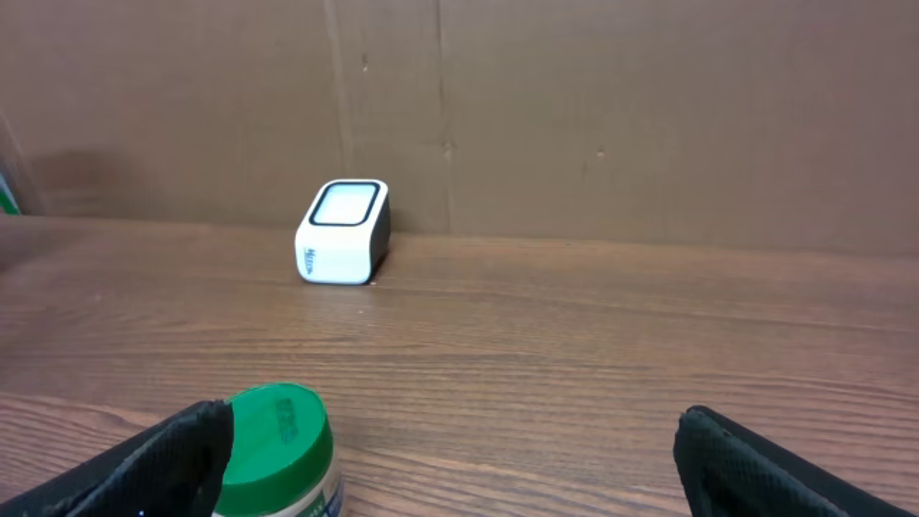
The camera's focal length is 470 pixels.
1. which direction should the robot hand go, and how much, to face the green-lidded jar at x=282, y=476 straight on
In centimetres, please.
8.0 cm to the left / 10.9 cm down
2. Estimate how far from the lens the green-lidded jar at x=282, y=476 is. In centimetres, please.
21.2 cm
